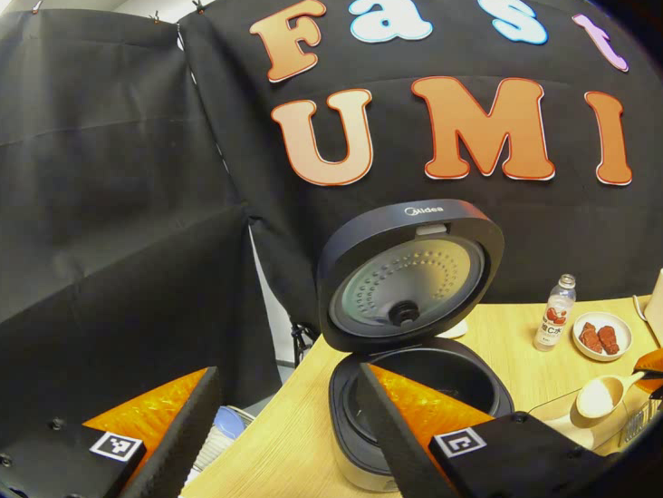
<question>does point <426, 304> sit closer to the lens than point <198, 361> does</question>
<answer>yes</answer>
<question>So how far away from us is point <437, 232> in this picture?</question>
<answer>about 27.0 centimetres</answer>
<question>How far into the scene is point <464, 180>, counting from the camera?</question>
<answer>about 73.1 centimetres</answer>
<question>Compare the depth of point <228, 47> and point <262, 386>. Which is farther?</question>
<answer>point <262, 386></answer>
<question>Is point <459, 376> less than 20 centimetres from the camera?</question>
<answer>no</answer>
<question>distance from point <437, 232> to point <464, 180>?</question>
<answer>about 56.9 centimetres</answer>
